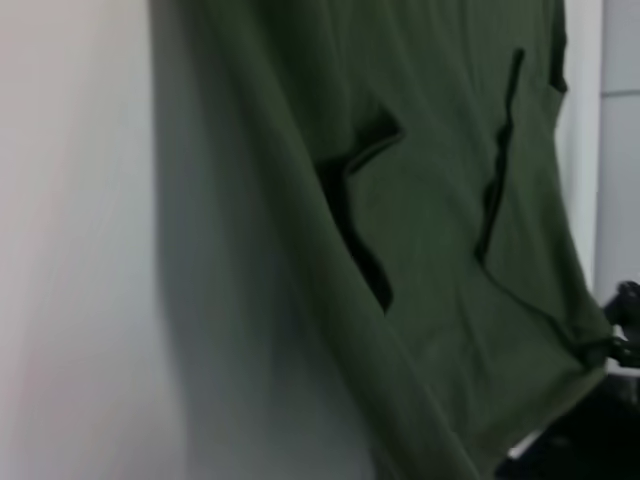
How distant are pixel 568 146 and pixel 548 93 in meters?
0.136

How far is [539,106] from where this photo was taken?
0.545 meters

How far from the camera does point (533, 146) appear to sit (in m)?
0.529

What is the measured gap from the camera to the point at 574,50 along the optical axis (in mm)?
699

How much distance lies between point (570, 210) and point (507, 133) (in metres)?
0.281

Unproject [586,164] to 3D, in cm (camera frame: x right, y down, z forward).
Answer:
(35.0, -10.2, 78.8)

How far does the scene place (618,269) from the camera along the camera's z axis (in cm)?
85.8

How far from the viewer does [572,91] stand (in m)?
0.693

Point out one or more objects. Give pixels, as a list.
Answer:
- shirt (440,200)

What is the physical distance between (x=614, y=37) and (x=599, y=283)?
34.5 cm

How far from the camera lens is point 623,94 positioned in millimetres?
854

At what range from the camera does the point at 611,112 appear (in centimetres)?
86.1

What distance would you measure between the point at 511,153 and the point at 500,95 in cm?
4.7

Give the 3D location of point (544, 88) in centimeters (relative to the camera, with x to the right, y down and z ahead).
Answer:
(20.9, -14.1, 55.5)

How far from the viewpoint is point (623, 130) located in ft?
2.804
